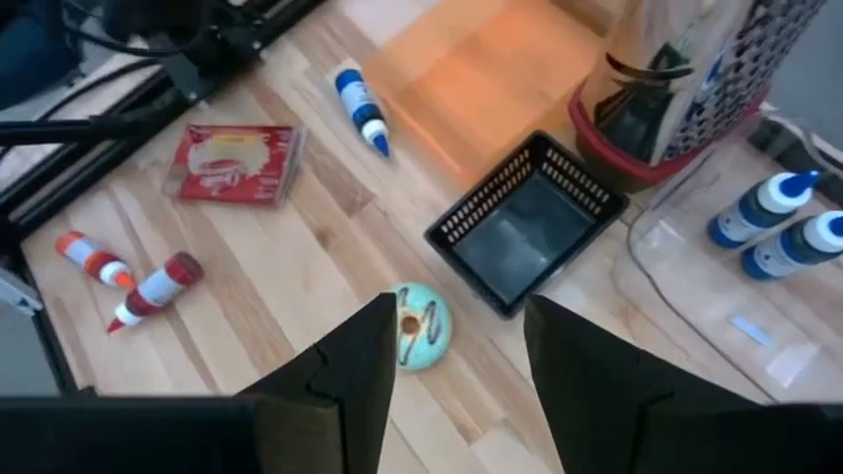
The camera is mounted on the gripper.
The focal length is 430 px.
Query: Are the gripper's fingertips right or left of the blue-capped bottle at (768, 204) from this viewpoint?
Result: left
Query: Judging by the photo, is the blue bottle at (806, 245) left of the gripper fingertips or right of them?
Result: right
